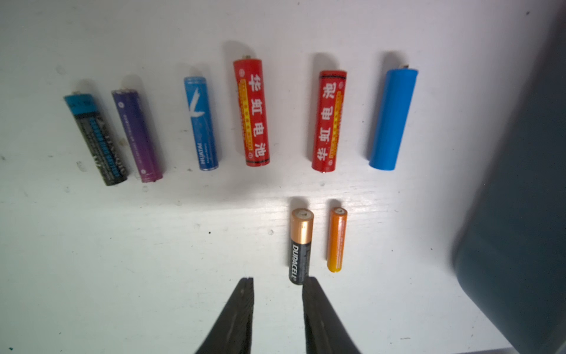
- the black-and-copper battery located at 301,245 ahead of fingertips along the gripper's axis (centimeters): 3
- L/R of the black-and-copper battery located at 301,245 w.r.t. gripper: right
